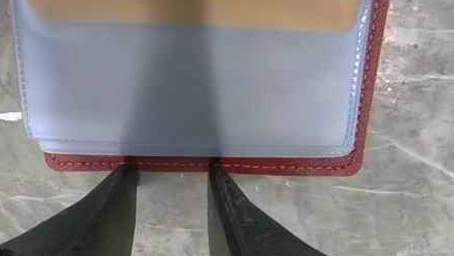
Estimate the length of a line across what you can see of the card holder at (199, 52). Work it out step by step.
Actual size ≈ 10.4 cm
Edges: (14, 35), (384, 23)
Apparent size = √((384 − 14)² + (35 − 23)²) = 370 px
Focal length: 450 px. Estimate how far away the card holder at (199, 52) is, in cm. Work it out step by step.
Distance = focal length × actual size ÷ apparent size = 450 × 10.4 ÷ 370 = 12.6 cm
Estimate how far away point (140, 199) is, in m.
0.159
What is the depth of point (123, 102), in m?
0.126
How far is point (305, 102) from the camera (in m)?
0.125
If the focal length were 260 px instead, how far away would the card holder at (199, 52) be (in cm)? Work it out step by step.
Distance = focal length × actual size ÷ apparent size = 260 × 10.4 ÷ 370 = 7.3 cm
